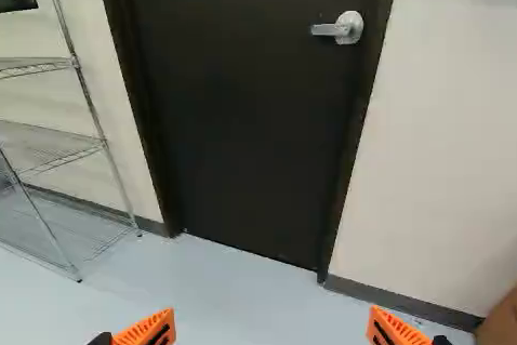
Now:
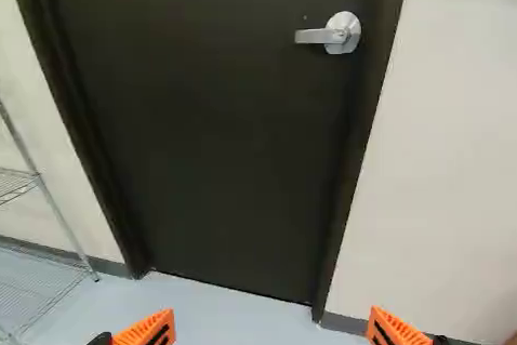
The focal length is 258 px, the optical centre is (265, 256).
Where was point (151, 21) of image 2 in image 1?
[202, 17]
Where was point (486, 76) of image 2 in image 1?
[462, 61]
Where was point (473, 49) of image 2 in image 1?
[450, 39]
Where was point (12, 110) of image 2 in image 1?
[90, 86]
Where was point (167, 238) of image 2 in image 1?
[199, 203]
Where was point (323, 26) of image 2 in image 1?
[334, 22]
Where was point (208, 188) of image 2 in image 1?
[236, 158]
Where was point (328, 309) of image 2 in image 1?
[330, 273]
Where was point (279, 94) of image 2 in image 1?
[297, 77]
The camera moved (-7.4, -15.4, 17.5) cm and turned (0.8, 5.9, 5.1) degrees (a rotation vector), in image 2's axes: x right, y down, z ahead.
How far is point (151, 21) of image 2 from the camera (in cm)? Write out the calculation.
In image 1: (202, 17)
Lens distortion: too large to triangulate
Depth ≈ 67.1 cm
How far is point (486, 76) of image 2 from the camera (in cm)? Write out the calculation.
In image 1: (462, 61)
Lens distortion: too large to triangulate
Depth ≈ 53.0 cm
